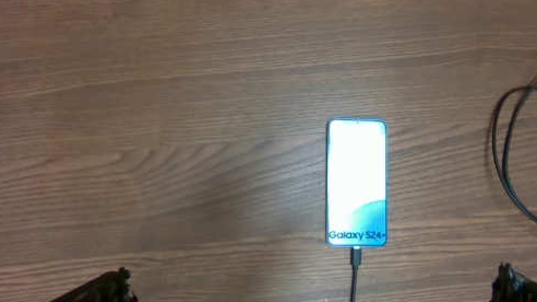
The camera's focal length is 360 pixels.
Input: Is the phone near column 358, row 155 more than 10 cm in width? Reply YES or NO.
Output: NO
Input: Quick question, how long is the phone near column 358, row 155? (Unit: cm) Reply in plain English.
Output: Roughly 16.0 cm at its longest.
